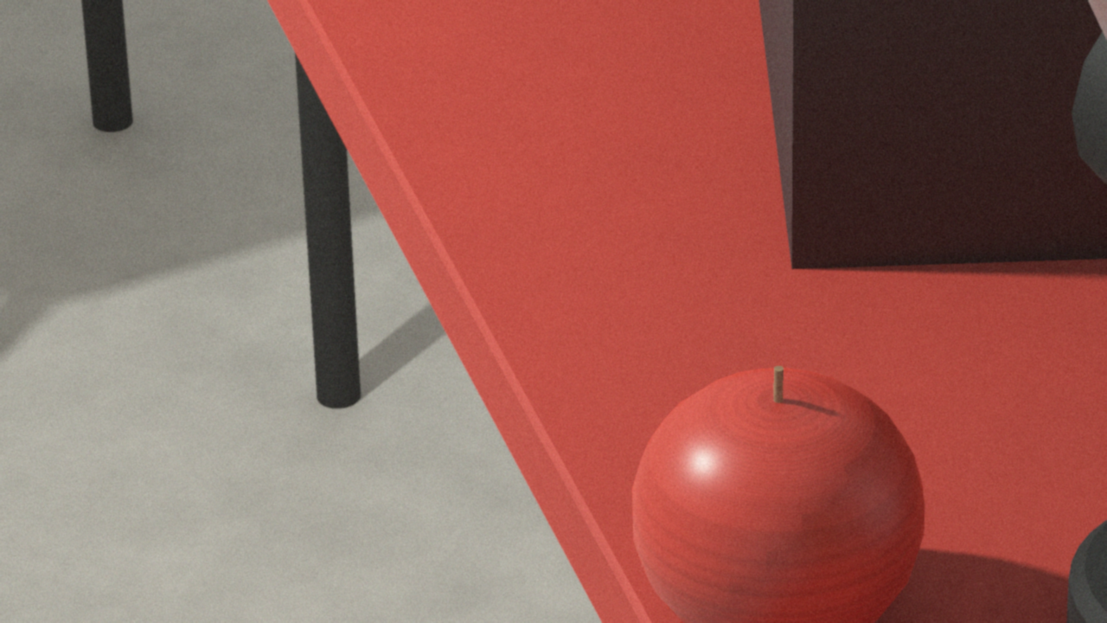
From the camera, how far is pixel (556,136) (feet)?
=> 4.8
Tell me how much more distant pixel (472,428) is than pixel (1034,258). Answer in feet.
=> 4.8
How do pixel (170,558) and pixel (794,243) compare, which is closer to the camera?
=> pixel (794,243)
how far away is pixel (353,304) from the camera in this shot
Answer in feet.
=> 9.3
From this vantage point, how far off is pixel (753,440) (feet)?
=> 3.9
